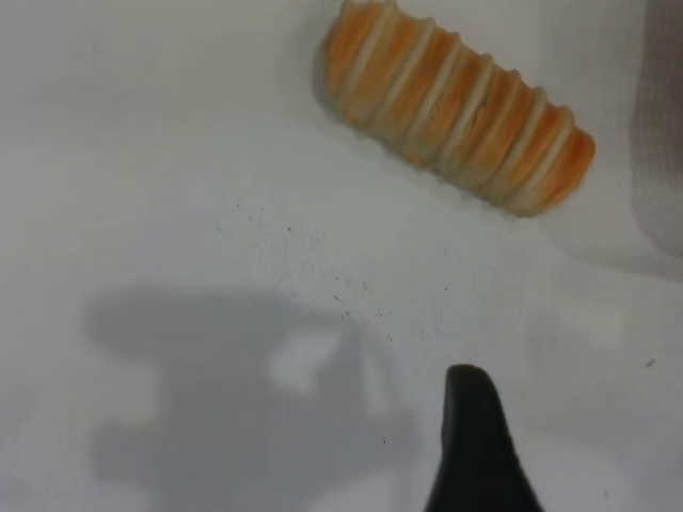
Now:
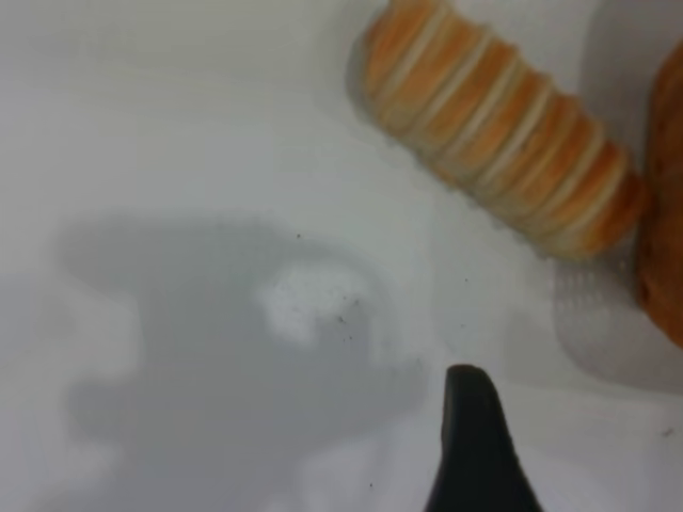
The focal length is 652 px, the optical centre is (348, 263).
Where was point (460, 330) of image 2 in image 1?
[445, 293]
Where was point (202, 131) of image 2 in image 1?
[191, 148]
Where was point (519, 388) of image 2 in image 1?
[505, 338]
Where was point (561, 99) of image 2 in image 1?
[503, 75]
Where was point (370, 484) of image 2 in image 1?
[383, 439]
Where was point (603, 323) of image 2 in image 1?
[573, 271]
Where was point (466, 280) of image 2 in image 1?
[444, 248]
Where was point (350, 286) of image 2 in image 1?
[341, 267]
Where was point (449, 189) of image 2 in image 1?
[418, 170]
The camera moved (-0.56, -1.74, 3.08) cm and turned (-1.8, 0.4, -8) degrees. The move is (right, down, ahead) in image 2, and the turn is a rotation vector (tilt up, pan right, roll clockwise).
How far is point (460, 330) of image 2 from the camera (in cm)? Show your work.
Match in image 1: (445, 293)
Lens distortion: small
Corrected for the turn = (445, 293) rotated by (1.8, -0.4, 8) degrees = (437, 285)
Parallax in y = 285 − 330 = -45 px
Pixels from centre = 285 − 263 = 22 px
Depth = (focal length × move down − pixels from centre × move ahead) / parallax = (652 × (-1.74) − 22 × 3.08) / (-45) = (-1134.48 − 67.76) / (-45) = -1202.24 / (-45) = 26.7 cm
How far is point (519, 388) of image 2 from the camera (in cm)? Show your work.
Match in image 1: (505, 338)
Lens distortion: small
Corrected for the turn = (505, 338) rotated by (1.8, -0.4, 8) degrees = (489, 338)
Parallax in y = 338 − 388 = -50 px
Pixels from centre = 338 − 263 = 75 px
Depth = (focal length × move down − pixels from centre × move ahead) / parallax = (652 × (-1.74) − 75 × 3.08) / (-50) = (-1134.48 − 231) / (-50) = -1365.48 / (-50) = 27.3 cm
